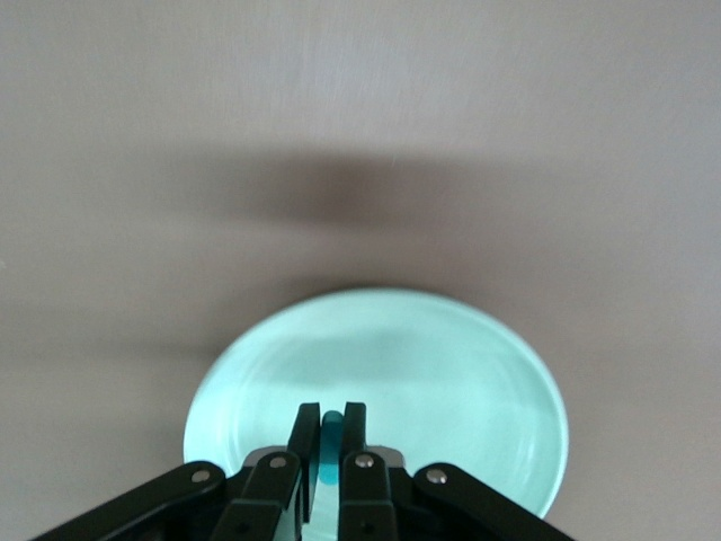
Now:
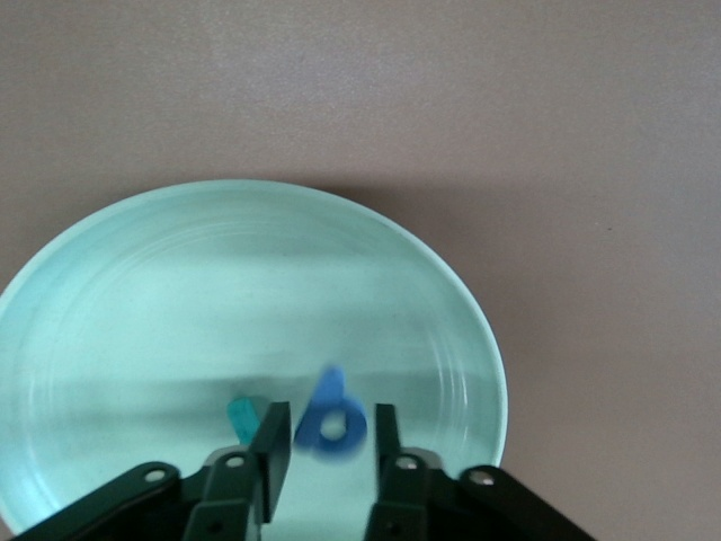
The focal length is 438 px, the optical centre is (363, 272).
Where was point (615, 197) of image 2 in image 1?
[666, 307]
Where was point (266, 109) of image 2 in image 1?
[411, 229]
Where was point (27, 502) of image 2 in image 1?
hidden
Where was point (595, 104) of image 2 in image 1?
[660, 240]
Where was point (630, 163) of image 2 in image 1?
[682, 284]
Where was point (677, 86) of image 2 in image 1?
out of view
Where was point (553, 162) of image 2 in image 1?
[621, 279]
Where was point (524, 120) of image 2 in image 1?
[603, 247]
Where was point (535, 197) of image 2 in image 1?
[604, 303]
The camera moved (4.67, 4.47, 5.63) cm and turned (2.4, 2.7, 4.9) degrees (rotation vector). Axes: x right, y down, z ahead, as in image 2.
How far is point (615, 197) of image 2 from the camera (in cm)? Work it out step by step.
In image 1: (666, 307)
Lens distortion: small
Corrected for the turn = (666, 307) rotated by (-2.4, -2.7, -4.9) degrees = (640, 300)
Parallax in y = 300 - 197 = 103 px
Pixels from centre = 300 - 272 = 28 px
Depth = (focal length * move down - pixels from centre * move ahead) / parallax = (438 * 4.47 - 28 * 5.63) / 103 = (1957.86 - 157.64) / 103 = 1800.22 / 103 = 17.5 cm
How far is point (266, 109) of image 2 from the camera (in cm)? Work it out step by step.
In image 1: (411, 229)
Lens distortion: small
Corrected for the turn = (411, 229) rotated by (-2.4, -2.7, -4.9) degrees = (387, 245)
Parallax in y = 245 - 109 = 136 px
Pixels from centre = 245 - 272 = -27 px
Depth = (focal length * move down - pixels from centre * move ahead) / parallax = (438 * 4.47 - (-27) * 5.63) / 136 = (1957.86 - (-152.01)) / 136 = 2109.87 / 136 = 15.5 cm
